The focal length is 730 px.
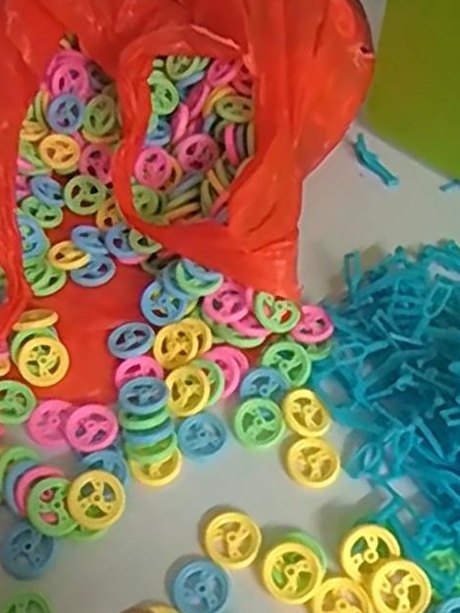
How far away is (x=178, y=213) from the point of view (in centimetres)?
49.2

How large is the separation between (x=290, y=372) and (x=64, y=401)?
136 millimetres

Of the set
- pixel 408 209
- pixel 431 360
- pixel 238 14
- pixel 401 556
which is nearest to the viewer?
pixel 401 556

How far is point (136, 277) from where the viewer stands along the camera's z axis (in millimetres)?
487

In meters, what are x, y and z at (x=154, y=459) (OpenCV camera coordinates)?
(-0.042, 0.085, 0.400)

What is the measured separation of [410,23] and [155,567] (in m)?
0.393

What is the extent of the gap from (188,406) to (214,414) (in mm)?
15

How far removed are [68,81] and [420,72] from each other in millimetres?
257

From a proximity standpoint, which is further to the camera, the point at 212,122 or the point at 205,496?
the point at 212,122

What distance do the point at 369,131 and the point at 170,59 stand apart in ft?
0.526

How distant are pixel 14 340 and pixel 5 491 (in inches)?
3.80

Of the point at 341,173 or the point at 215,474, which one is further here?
the point at 341,173

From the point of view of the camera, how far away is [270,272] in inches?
16.90

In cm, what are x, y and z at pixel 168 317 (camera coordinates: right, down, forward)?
(-3.9, 0.7, 45.9)

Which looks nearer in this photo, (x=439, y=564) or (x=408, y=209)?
(x=439, y=564)

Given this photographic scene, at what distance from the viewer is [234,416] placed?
0.421 metres

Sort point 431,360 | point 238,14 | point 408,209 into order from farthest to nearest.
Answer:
1. point 408,209
2. point 238,14
3. point 431,360

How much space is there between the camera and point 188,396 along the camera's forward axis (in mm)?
426

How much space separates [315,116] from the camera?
0.502 m

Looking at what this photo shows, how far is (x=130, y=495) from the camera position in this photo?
1.277 feet

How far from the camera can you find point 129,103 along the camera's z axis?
1.585ft

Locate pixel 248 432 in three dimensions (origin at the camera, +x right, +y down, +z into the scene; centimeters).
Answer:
(1.0, 7.2, 41.7)

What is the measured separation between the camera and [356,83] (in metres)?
0.532
